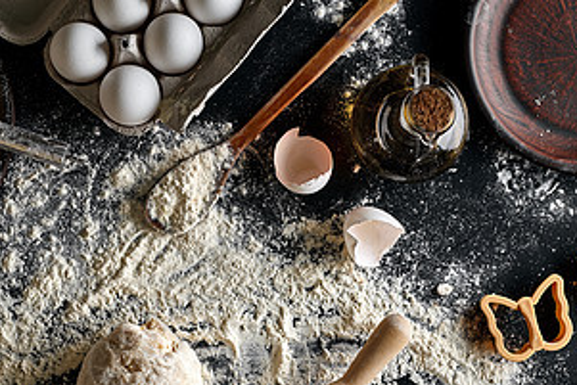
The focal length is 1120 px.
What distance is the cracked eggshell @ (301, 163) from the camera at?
roughly 841 mm
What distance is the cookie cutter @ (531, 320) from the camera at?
roughly 828 mm
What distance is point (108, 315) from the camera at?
roughly 838 mm
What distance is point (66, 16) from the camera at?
roughly 819 mm
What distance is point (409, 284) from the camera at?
roughly 845 mm
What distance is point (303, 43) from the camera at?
roughly 843 mm
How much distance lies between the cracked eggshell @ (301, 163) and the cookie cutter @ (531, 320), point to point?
roughly 207 mm
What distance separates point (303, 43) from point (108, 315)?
roughly 252 mm
